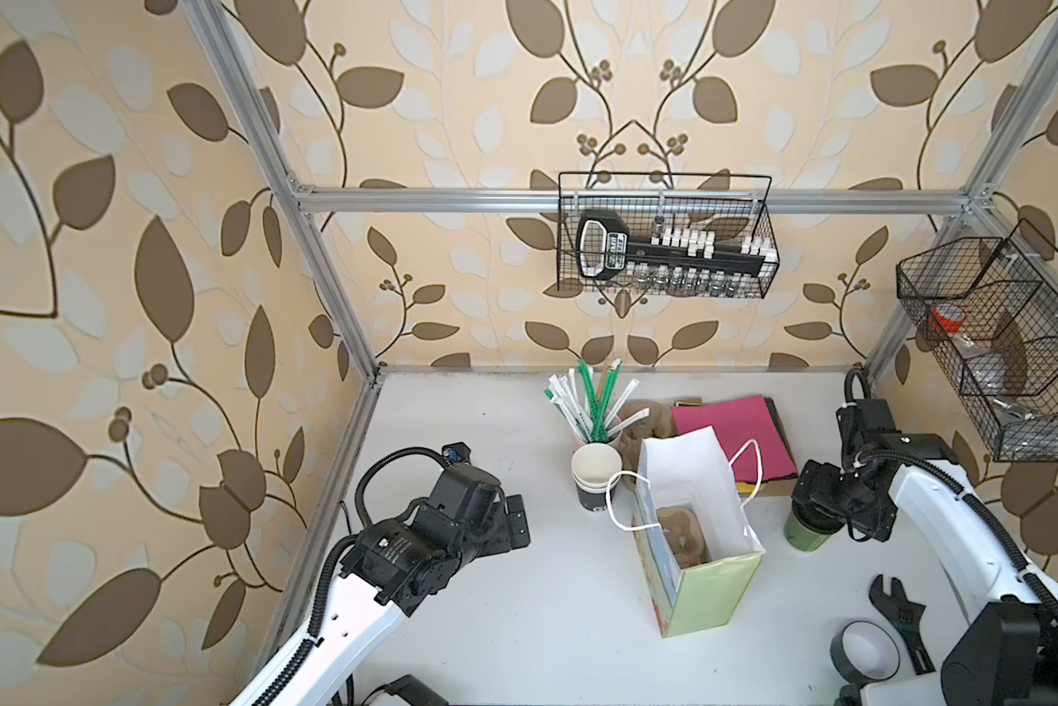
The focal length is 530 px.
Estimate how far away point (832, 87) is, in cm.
80.5
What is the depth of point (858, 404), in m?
0.683
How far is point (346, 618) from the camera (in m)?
0.457
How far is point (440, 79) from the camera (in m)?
0.807
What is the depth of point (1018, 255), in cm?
79.8
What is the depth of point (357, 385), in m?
1.256
